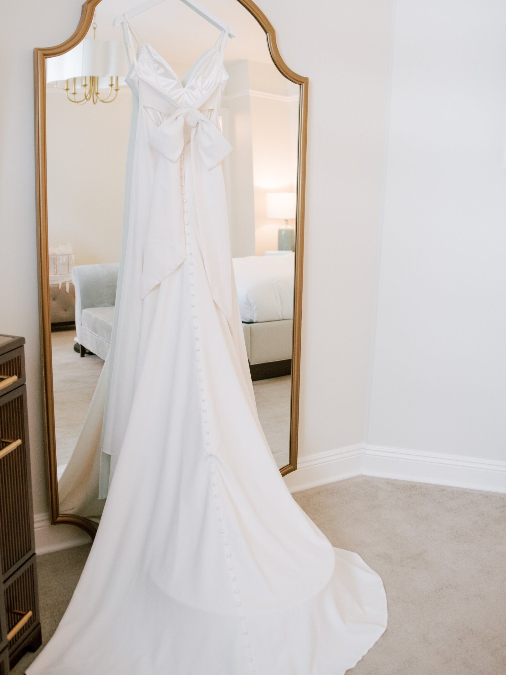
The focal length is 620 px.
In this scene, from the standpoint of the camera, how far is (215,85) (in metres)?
1.95

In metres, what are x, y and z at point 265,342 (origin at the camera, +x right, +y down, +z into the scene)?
(0.05, 0.02, 2.46)

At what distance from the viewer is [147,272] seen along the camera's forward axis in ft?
6.14

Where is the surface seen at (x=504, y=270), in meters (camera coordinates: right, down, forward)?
(1.09, -0.29, 2.68)

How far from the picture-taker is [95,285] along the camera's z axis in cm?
207

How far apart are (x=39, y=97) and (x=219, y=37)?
632mm

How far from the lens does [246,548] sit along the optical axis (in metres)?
1.75

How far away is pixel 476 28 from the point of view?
8.28 feet

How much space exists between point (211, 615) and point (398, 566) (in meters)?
0.86

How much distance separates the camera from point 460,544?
2.40 meters

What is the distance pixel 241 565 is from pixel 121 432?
1.90 ft

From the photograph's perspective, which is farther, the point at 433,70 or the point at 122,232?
the point at 433,70

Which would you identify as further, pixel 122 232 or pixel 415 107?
pixel 415 107

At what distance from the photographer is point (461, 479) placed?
2.89m

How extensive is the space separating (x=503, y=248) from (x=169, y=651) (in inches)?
80.6

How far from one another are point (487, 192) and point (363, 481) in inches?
55.4

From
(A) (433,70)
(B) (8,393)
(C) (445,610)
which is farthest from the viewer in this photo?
(A) (433,70)

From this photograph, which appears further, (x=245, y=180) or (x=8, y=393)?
(x=245, y=180)

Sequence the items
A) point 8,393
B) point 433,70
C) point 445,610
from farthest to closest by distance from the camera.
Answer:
point 433,70 → point 445,610 → point 8,393

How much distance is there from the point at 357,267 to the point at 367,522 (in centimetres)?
109

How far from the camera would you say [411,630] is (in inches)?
75.3

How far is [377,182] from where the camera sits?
8.88ft

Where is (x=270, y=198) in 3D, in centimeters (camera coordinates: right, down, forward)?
(7, -53, 237)
